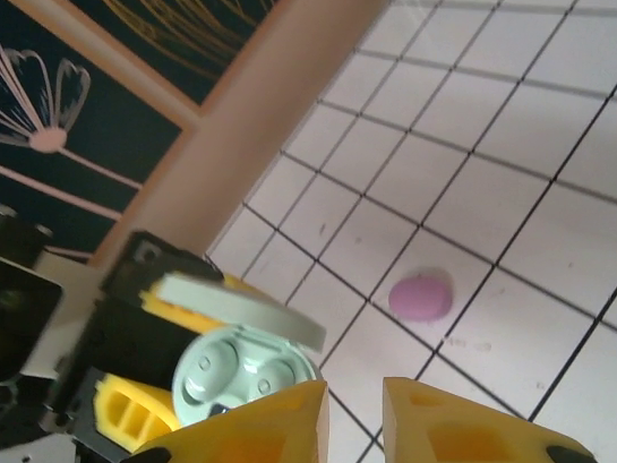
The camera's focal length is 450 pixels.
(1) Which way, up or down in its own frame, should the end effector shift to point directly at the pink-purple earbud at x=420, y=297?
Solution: down
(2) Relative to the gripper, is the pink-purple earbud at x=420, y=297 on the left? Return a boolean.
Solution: false
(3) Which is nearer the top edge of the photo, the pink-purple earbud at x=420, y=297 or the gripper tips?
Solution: the pink-purple earbud at x=420, y=297
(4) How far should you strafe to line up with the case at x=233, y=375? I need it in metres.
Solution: left by 0.041m
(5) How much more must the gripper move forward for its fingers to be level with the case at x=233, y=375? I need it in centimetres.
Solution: 4.9cm
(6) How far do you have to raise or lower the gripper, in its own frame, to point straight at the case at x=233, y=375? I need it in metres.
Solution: down by 0.040m
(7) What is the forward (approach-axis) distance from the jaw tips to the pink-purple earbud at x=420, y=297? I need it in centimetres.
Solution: 29.9cm
